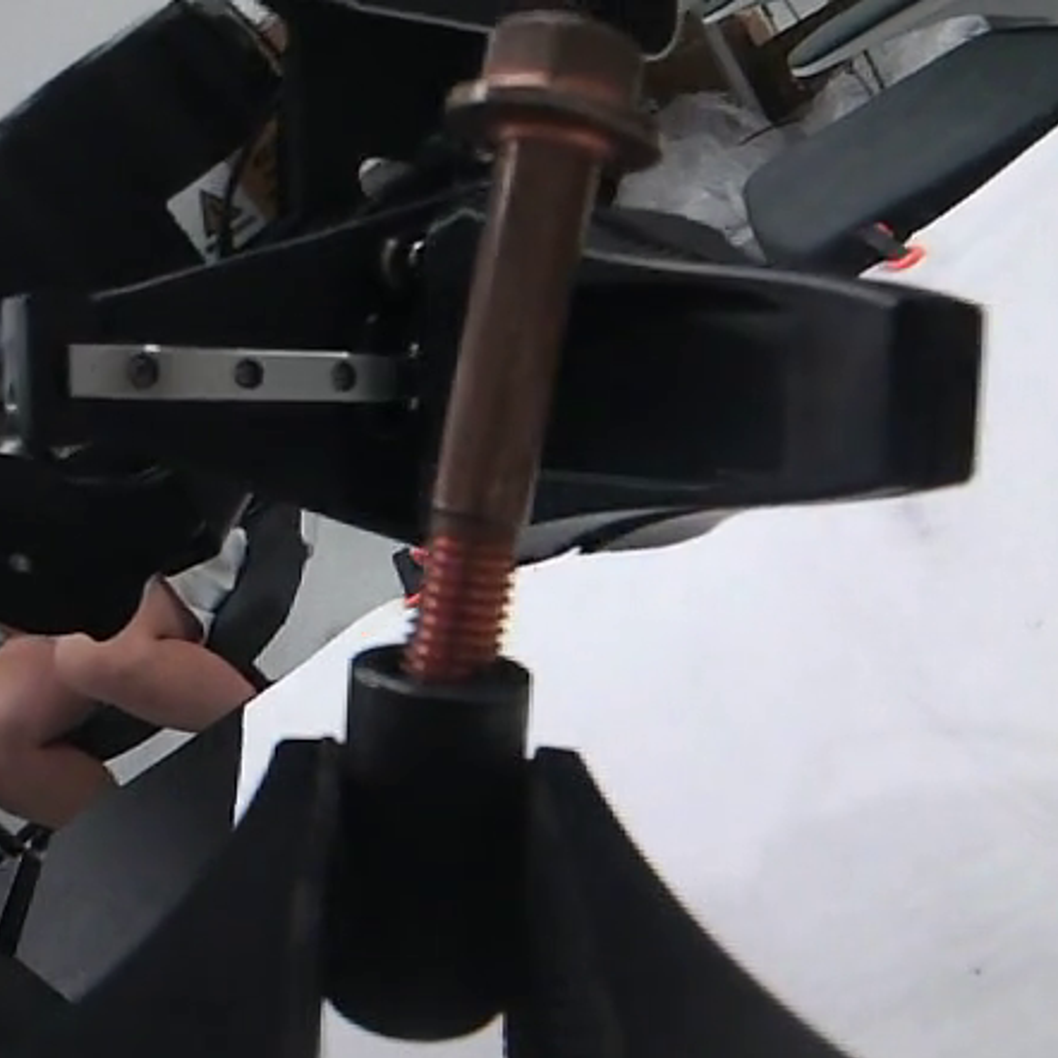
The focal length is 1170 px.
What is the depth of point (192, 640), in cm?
176.2
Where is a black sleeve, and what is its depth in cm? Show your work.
Location: (424, 827)
Opposite edges: (420, 1040), (428, 686)
Size in pixels = √((428 - 420)² + (1040 - 686)²) = 354 px
Physical size ≈ 3.5 cm
Depth = focal length × physical size / size in pixels = 1170 × 3.5 / 354 = 11.6 cm
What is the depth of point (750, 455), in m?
0.136
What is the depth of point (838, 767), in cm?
38.7
